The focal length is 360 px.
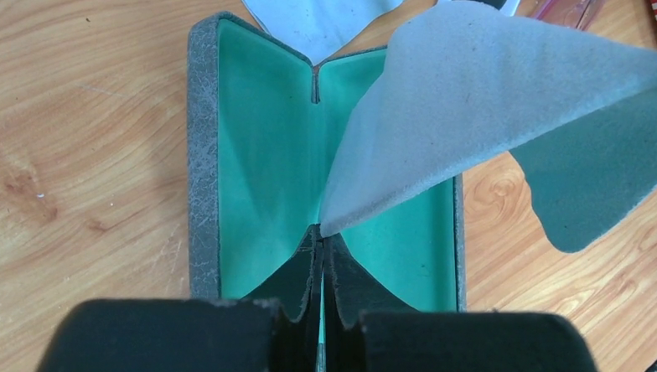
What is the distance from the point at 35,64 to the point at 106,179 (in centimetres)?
5.9

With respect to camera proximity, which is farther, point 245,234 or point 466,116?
point 245,234

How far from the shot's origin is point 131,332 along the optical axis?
0.104 ft

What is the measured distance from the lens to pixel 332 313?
7.0 centimetres

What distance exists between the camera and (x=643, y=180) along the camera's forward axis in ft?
0.23

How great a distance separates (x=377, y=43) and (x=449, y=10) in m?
0.11

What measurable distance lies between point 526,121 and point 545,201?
4.0 cm

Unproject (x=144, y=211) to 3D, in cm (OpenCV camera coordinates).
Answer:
(-8.7, 1.2, 16.9)

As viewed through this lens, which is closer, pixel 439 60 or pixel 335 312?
pixel 335 312

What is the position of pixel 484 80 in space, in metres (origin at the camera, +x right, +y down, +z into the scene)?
(0.033, -0.023, 0.078)

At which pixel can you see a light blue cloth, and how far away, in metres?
[483, 96], 0.077 metres

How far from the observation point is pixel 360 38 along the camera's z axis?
7.94 inches

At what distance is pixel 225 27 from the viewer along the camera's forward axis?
0.13 metres

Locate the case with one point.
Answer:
(202, 153)

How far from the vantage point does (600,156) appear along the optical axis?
0.07m

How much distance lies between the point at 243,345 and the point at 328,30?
0.618 feet

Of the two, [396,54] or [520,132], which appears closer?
[520,132]

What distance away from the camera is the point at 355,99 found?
0.583 feet

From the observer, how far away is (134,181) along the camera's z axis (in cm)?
16.9
